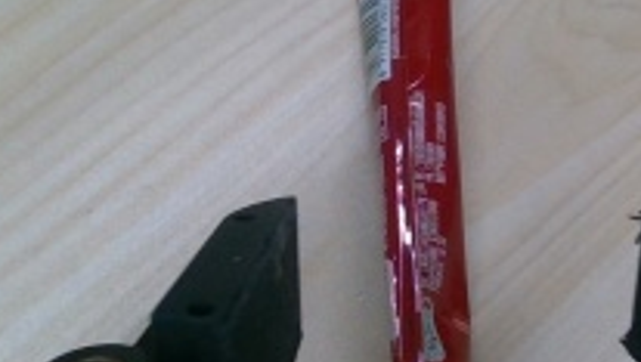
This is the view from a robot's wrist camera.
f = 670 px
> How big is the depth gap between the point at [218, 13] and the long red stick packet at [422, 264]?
1.8in.
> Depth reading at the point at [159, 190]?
6.3in.
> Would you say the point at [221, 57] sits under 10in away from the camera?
Yes.
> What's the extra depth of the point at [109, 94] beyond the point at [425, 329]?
1.7in.
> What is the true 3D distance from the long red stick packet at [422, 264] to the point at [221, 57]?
3.0in.
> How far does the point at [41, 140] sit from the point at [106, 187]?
0.8in.
